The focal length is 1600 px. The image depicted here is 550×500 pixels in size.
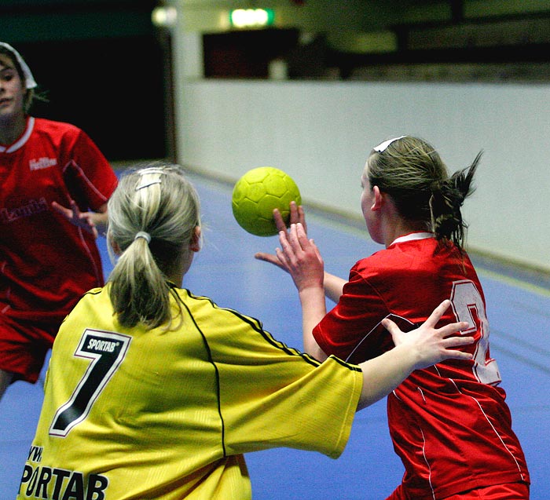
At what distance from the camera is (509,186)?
1394 centimetres

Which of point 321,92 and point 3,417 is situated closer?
point 3,417

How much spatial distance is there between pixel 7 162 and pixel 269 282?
278 inches

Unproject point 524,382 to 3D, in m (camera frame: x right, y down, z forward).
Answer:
(1.36, 0.73, 8.73)

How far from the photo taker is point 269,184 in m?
5.54

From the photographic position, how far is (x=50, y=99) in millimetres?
30859

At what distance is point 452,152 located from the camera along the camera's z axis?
1547 centimetres

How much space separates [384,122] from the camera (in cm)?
1753

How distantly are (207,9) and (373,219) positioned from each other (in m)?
24.7

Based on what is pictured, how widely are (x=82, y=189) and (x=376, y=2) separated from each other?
2407 cm

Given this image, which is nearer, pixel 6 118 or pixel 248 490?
pixel 248 490

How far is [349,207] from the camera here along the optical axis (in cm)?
1927

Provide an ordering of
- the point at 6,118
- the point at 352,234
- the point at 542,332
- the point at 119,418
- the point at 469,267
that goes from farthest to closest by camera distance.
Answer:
the point at 352,234 → the point at 542,332 → the point at 6,118 → the point at 469,267 → the point at 119,418

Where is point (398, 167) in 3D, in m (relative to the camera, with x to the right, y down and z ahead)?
(0.34, -0.23, 4.39)

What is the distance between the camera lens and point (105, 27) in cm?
2959

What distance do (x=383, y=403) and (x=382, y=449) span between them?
1195 millimetres

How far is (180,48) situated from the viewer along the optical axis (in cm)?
2892

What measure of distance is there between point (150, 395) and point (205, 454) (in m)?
0.18

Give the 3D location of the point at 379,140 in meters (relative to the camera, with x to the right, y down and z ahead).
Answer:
(1.17, -1.22, 17.75)

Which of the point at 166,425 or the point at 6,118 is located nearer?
the point at 166,425

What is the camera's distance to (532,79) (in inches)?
612

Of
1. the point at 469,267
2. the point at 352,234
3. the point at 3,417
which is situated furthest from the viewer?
the point at 352,234

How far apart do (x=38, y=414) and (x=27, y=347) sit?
184 cm
